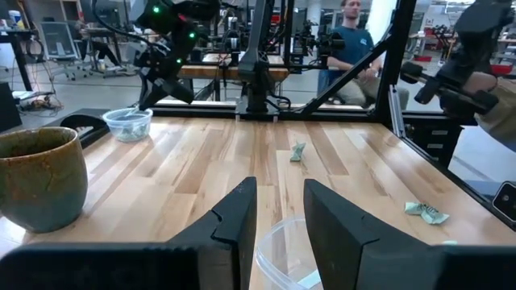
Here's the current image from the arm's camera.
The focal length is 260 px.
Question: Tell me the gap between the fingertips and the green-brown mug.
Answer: 307 mm

